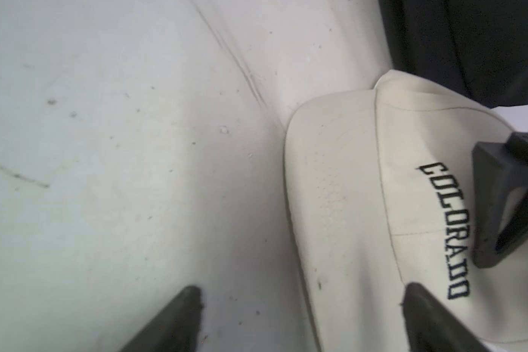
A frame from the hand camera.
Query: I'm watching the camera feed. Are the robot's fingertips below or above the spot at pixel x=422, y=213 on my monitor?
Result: below
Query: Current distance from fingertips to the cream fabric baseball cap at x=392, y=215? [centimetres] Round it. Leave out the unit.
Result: 9
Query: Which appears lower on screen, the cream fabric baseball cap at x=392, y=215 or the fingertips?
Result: the fingertips
